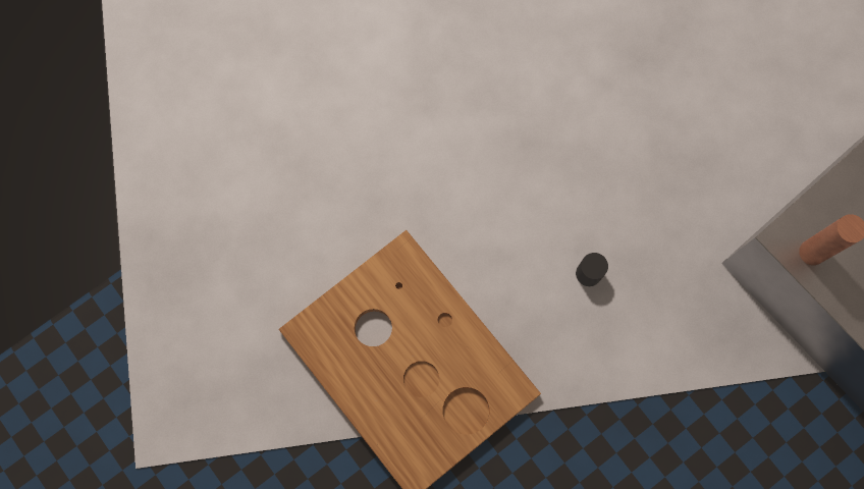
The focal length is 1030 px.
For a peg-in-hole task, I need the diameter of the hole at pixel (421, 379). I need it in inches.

0.9in

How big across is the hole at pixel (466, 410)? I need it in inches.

1.1in

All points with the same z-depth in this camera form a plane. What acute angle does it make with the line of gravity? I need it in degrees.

77°

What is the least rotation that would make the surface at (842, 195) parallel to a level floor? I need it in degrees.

0°

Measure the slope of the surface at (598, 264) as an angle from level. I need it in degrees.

0°

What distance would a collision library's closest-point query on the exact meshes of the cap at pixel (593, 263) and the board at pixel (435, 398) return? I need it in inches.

2.6in

